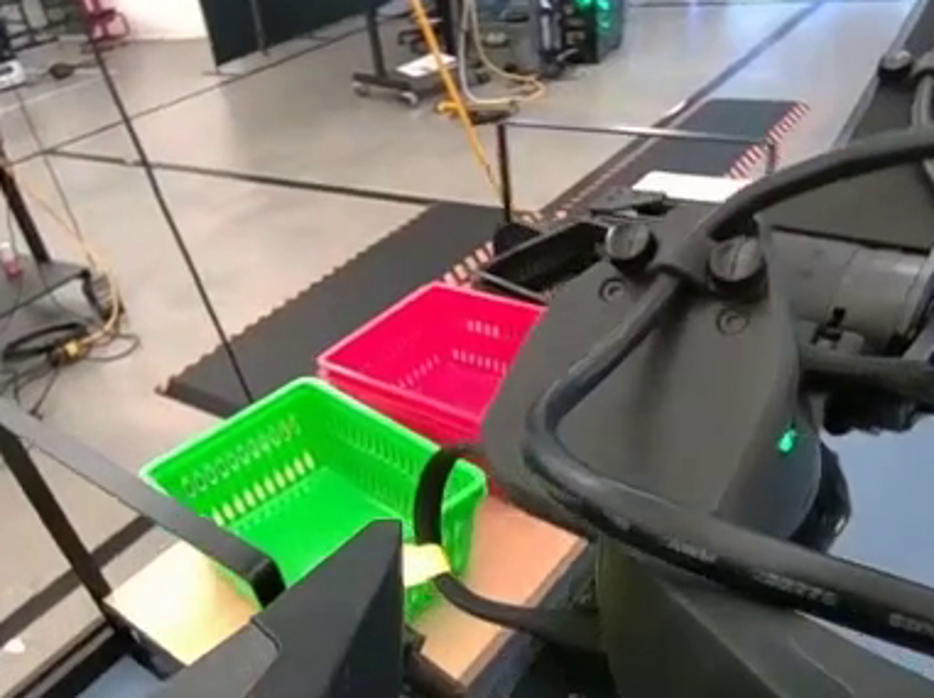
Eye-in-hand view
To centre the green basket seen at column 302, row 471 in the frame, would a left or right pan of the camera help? left
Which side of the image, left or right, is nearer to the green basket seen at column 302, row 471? left
